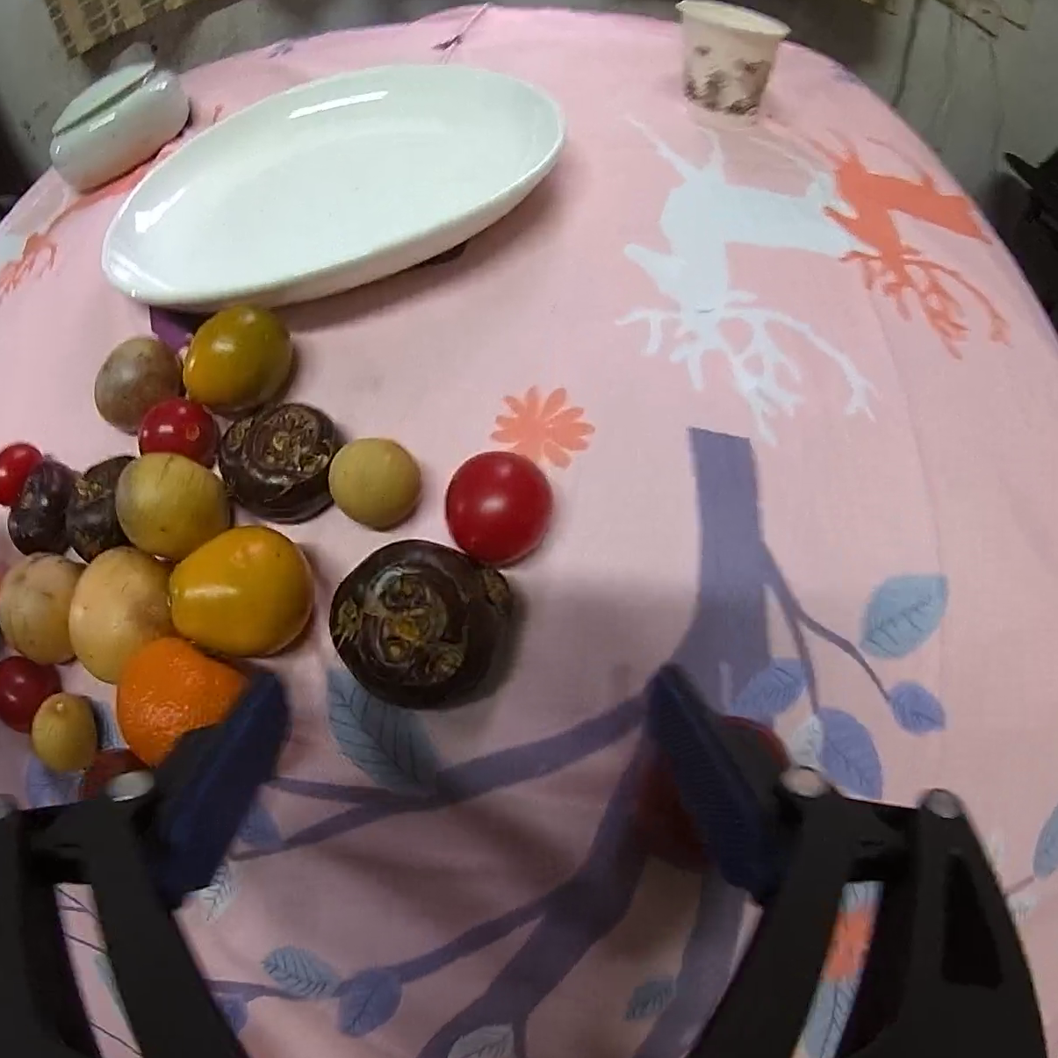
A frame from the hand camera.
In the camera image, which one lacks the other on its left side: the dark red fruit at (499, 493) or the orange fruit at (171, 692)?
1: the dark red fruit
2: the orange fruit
2: the orange fruit
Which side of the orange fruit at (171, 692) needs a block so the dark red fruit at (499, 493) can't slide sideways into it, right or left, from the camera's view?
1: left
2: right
2: right
